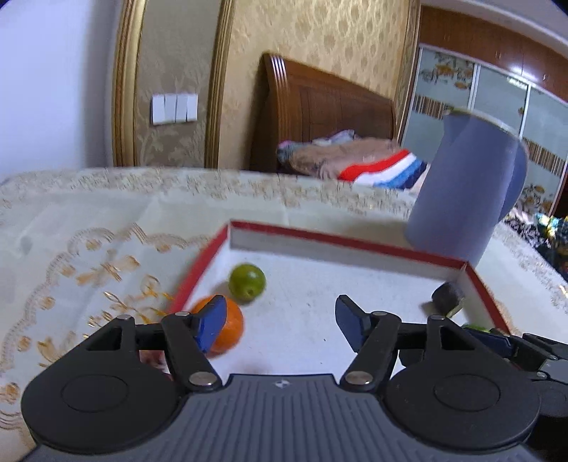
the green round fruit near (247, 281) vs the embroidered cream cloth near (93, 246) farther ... The embroidered cream cloth.
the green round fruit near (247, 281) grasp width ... 3.4 cm.
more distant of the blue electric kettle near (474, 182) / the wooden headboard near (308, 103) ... The wooden headboard.
